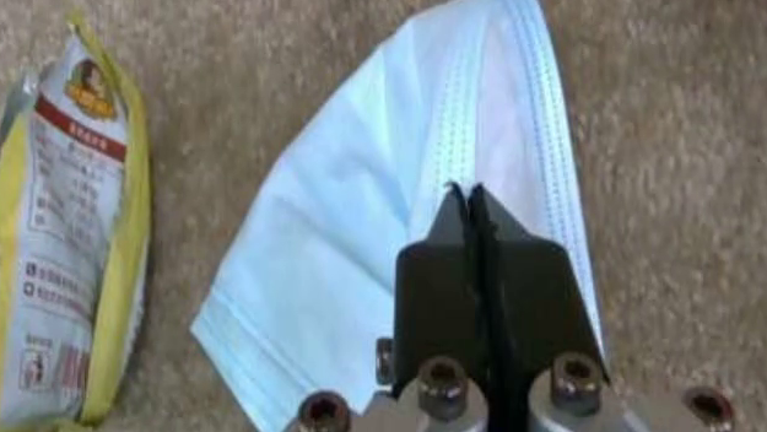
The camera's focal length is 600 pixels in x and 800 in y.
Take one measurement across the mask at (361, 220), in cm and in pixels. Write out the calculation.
Physical span ~ 11.4 cm
Opposite edges: (220, 268), (570, 152)
Span in pixels = sqrt((570 - 220)**2 + (268 - 152)**2) = 369 px
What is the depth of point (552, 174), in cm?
16.4
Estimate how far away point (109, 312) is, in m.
0.185
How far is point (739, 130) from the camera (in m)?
0.173
